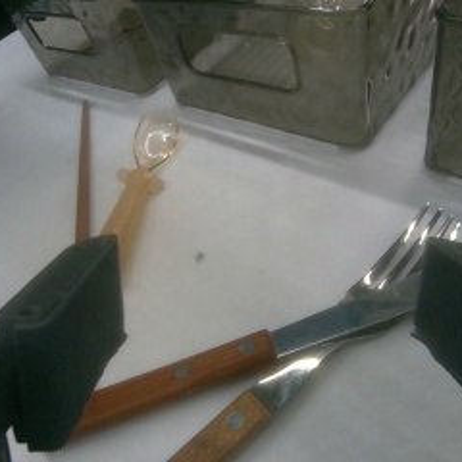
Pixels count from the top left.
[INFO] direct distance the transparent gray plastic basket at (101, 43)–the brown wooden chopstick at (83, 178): 106 millimetres
